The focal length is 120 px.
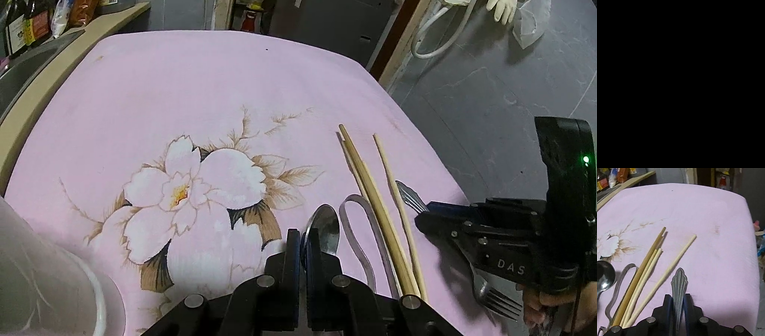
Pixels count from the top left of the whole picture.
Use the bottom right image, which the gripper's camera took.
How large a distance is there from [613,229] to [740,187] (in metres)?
1.057

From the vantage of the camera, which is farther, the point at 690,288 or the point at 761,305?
the point at 761,305

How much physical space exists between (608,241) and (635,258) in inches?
3.55

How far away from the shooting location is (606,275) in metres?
0.136

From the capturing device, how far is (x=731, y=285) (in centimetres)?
12.0

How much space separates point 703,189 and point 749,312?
0.307 meters

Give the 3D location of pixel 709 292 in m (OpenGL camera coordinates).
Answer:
(0.032, -0.043, -0.119)

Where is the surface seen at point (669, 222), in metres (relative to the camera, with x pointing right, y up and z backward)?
(-0.020, 0.054, -0.205)

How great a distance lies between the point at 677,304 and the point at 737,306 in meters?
0.066

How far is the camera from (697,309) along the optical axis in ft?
0.296

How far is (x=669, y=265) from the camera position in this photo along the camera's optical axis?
0.482ft

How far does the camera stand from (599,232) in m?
0.232

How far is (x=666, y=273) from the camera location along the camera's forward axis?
0.456 feet

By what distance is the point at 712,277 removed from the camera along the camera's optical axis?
130 mm

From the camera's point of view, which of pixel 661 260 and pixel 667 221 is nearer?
pixel 661 260

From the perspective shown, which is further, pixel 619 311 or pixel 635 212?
pixel 635 212

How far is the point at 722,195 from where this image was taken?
0.264 meters
